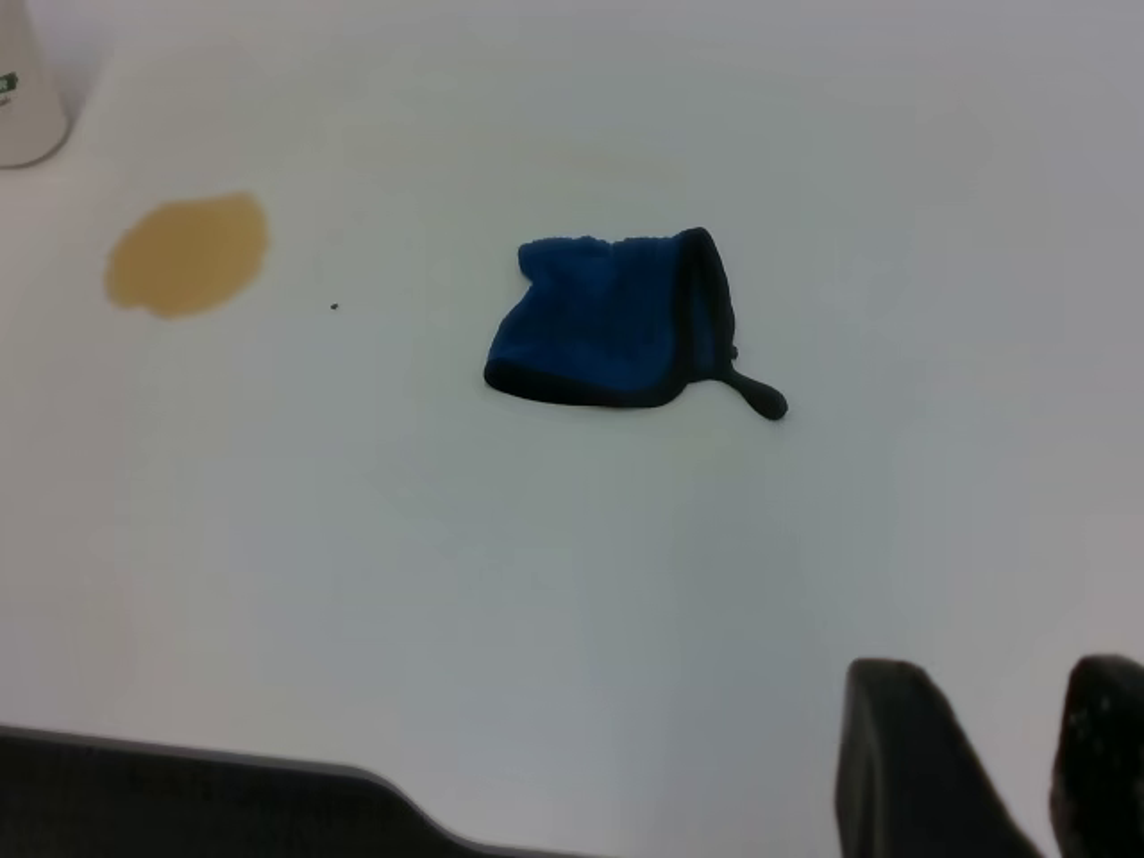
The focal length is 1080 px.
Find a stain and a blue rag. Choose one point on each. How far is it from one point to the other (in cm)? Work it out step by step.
Stain: at (192, 254), depth ~ 61.3 cm
Blue rag: at (621, 322), depth ~ 58.0 cm
Difference across the image ~ 24.2 cm
Depth difference = 61.3 - 58.0 = 3.3 cm
Straight-line distance = sqrt(difference across the image**2 + depth difference**2) = sqrt(24.2**2 + 3.3**2) = 24.4 cm
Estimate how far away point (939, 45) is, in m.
0.704
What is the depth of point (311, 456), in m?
0.543
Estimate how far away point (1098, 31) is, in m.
0.710
